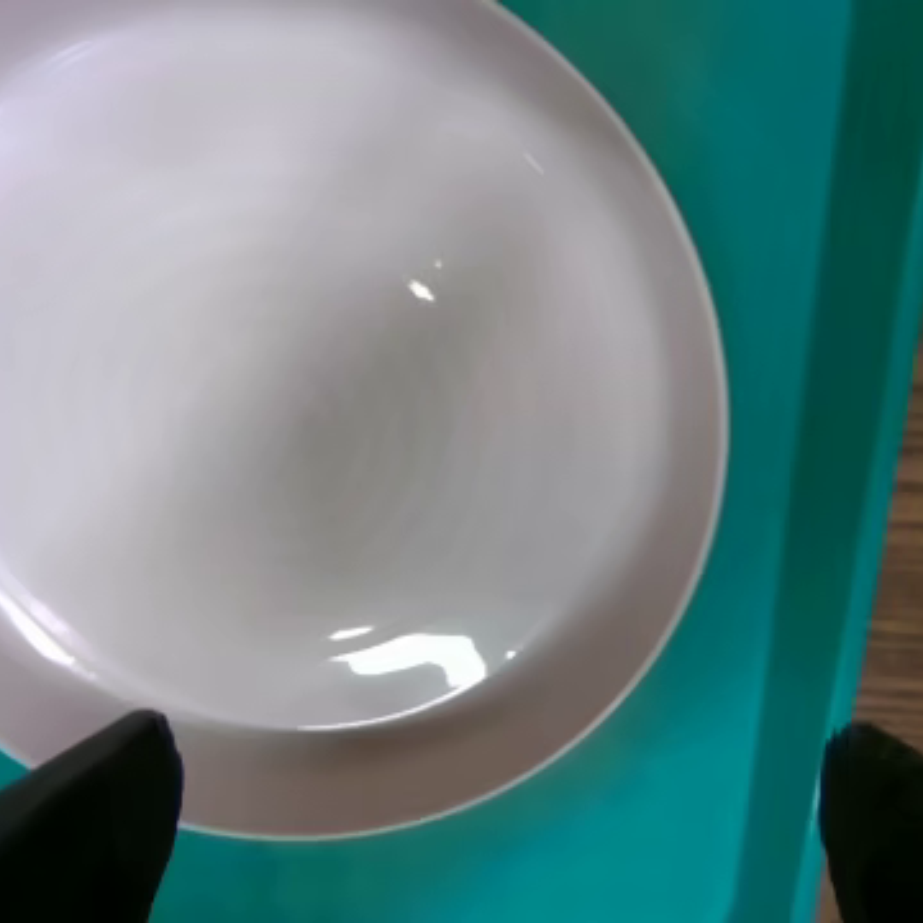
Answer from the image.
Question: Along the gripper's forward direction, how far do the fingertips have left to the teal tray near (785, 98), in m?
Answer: Approx. 0.110 metres.

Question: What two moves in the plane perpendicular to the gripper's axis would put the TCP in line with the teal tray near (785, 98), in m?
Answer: 0.056 metres right; 0.065 metres up.

